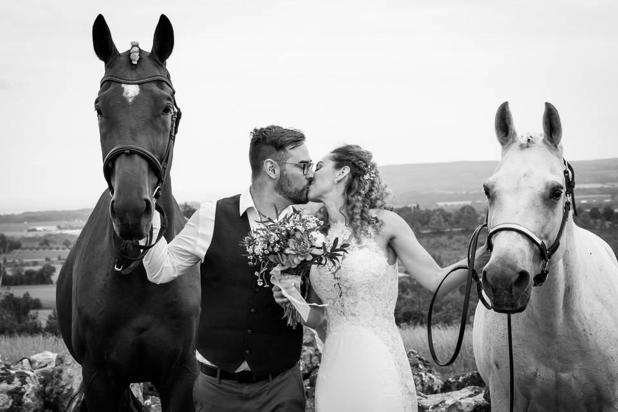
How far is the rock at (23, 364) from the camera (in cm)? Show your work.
Edge pixels: (14, 365), (31, 365)
Physical size ≈ 19.7 cm
Size in the image = 31 - 14 = 17 px
Focal length ≈ 580 px
Depth = focal length · physical size / size in the image = 580 · 19.7 / 17 = 672.1 cm
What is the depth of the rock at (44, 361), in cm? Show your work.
Edge pixels: (27, 361), (57, 354)
Physical size ≈ 37.0 cm
Size in the image = √((57 - 27)² + (361 - 354)²) = 31 px
Depth = focal length · physical size / size in the image = 580 · 37.0 / 31 = 692.3 cm
